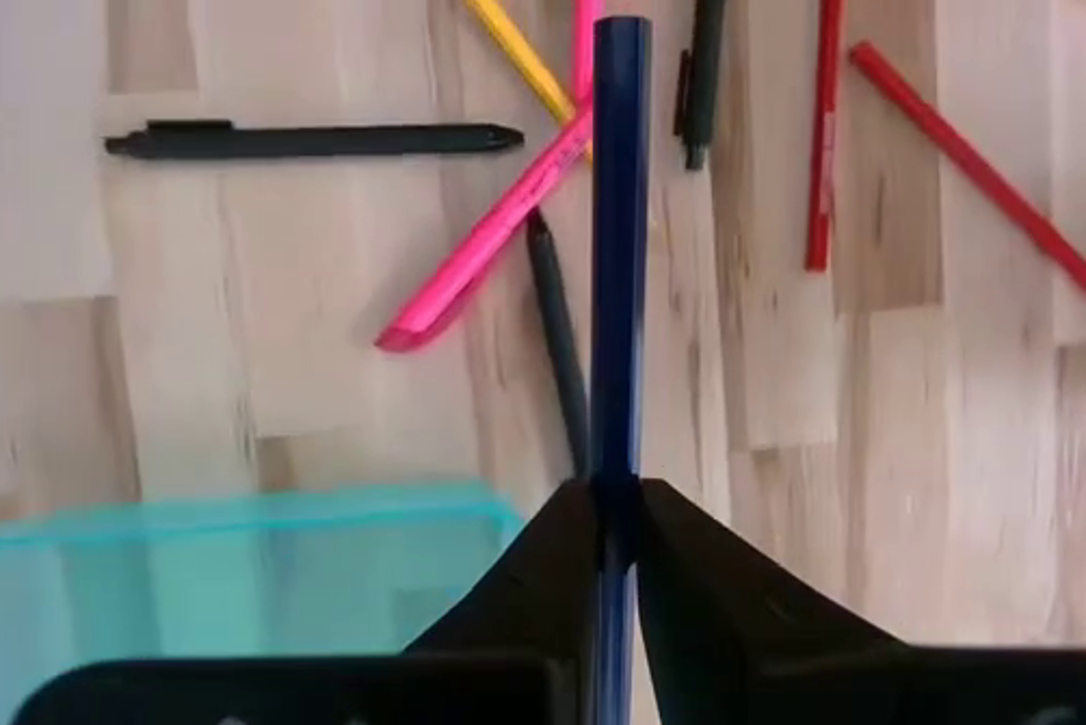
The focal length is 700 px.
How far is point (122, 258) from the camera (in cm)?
25.3
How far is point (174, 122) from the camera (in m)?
0.247
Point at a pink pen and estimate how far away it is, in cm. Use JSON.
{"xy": [422, 317], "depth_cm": 25.0}
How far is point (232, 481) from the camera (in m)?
0.262
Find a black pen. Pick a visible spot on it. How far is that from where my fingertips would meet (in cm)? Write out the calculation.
Where the fingertips would meet: at (622, 507), depth ~ 10.9 cm
Black pen: at (178, 139), depth ~ 24.7 cm
Forward = object depth - fingertip depth = 24.7 - 10.9 = 13.8 cm
Right of the fingertips ~ -14.4 cm
Down from the fingertips ~ -10.7 cm
Distance = sqrt(forward**2 + right**2 + down**2) = sqrt(13.8**2 + (-14.4)**2 + (-10.7)**2) = 22.6 cm
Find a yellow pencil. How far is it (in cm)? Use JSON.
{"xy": [524, 61], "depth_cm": 25.0}
